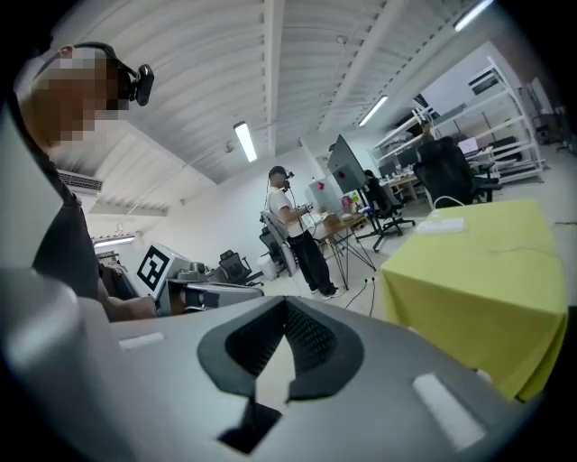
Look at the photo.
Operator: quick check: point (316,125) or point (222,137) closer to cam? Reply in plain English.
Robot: Point (222,137) is nearer.
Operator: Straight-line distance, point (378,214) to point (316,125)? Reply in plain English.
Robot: Estimated: 9.0 ft.
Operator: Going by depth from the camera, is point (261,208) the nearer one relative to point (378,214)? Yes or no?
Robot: no
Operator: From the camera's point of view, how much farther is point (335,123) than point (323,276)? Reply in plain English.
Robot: I'd say 5.7 ft.
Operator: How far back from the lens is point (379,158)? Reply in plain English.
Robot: Depth: 11.9 ft.
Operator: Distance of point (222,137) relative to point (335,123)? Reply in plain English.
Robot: approx 10.2 ft
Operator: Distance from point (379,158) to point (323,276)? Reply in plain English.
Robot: approx 14.3 ft
